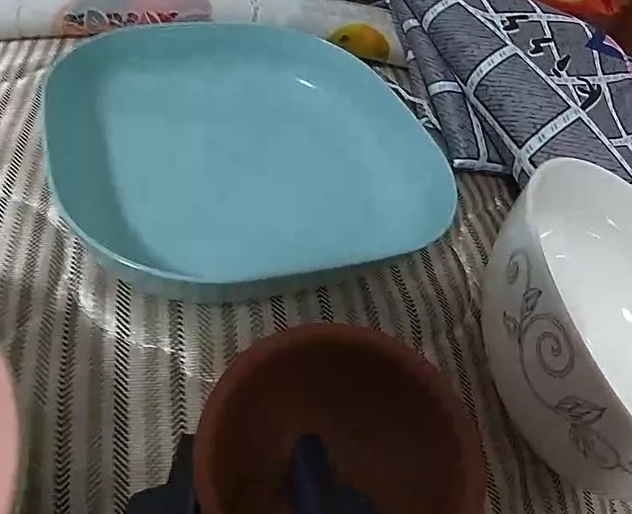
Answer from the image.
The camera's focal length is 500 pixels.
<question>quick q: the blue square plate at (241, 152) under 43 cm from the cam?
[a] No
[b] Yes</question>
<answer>[b] Yes</answer>
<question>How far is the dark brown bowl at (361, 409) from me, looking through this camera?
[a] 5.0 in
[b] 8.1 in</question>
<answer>[a] 5.0 in</answer>
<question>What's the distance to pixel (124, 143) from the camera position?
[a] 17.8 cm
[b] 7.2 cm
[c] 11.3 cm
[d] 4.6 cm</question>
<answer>[a] 17.8 cm</answer>
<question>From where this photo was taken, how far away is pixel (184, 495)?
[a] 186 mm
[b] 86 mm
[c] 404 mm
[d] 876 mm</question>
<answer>[b] 86 mm</answer>
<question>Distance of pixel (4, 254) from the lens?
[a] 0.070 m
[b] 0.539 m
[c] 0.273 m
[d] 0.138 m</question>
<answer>[d] 0.138 m</answer>
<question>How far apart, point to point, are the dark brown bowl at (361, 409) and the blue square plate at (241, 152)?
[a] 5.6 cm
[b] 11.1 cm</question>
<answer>[b] 11.1 cm</answer>
